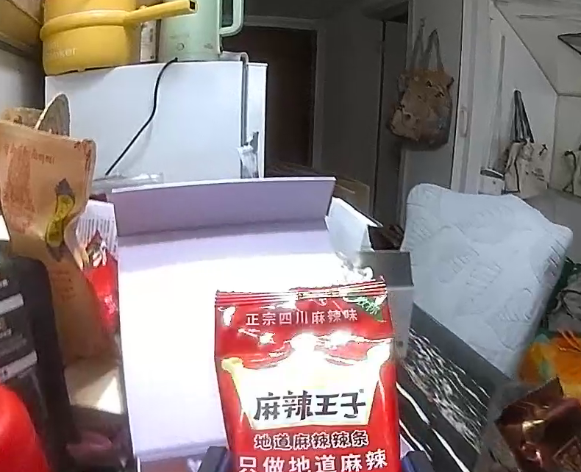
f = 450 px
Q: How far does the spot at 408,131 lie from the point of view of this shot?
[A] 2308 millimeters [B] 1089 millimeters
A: A
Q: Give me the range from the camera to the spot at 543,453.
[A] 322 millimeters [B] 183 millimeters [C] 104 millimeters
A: C
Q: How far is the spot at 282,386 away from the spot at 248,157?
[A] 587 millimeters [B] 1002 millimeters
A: A
